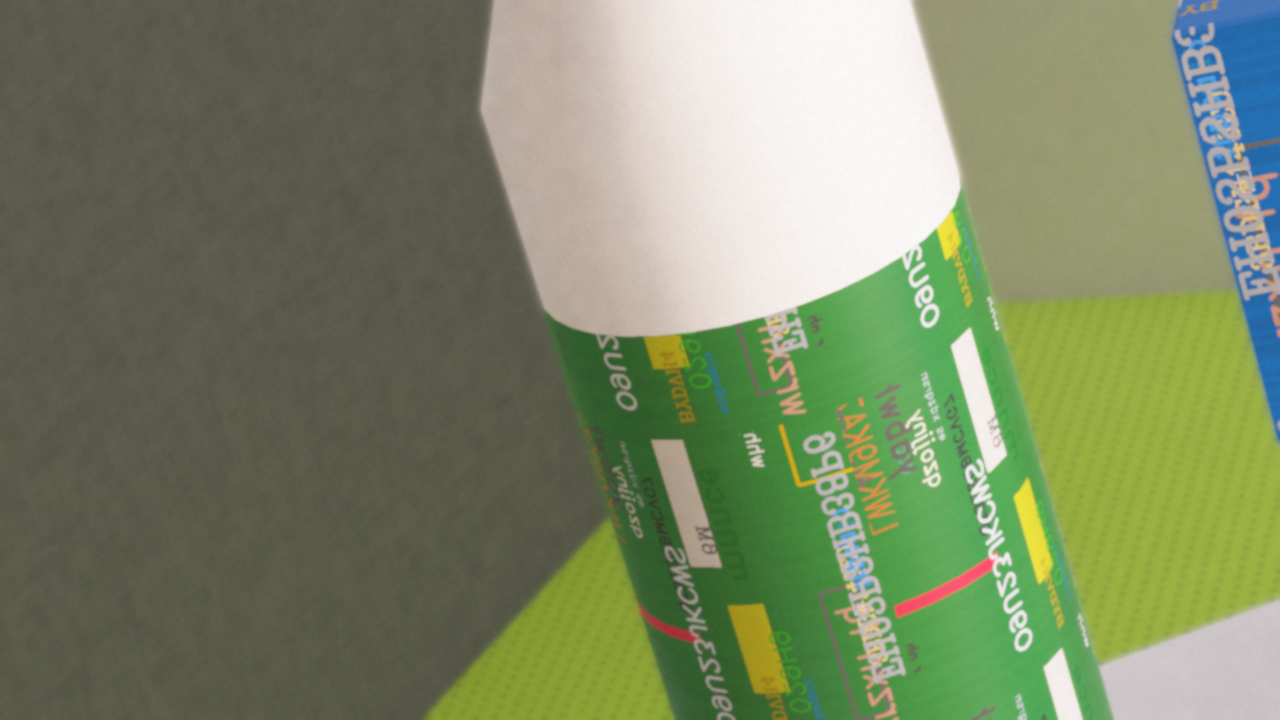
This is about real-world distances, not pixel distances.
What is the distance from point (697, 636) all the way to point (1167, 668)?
16.9cm

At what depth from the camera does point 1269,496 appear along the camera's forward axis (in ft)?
14.536

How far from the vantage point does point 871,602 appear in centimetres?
93.9

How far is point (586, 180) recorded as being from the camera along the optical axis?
915 millimetres

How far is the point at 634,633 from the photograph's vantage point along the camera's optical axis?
14.878 ft

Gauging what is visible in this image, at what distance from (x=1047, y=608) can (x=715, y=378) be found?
0.080 metres

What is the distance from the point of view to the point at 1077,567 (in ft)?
14.477

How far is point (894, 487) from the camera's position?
934mm

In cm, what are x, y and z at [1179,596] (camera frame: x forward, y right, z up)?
(431.5, 42.5, -18.6)

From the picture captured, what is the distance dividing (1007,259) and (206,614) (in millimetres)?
986

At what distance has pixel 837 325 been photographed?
92.1cm

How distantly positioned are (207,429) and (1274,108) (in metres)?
3.405

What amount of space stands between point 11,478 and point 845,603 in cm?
315.2

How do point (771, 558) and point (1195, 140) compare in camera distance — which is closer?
point (771, 558)

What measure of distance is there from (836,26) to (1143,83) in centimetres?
387.7

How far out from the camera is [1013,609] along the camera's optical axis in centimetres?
95.3

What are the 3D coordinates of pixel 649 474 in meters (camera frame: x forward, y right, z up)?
(0.941, 0.002, -0.020)

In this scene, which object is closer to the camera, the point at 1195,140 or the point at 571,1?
the point at 571,1

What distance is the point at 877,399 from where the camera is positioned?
92.8cm

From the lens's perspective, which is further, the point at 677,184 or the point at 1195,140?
the point at 1195,140

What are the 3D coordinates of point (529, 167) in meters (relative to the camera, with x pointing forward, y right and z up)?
(0.924, -0.019, 0.032)
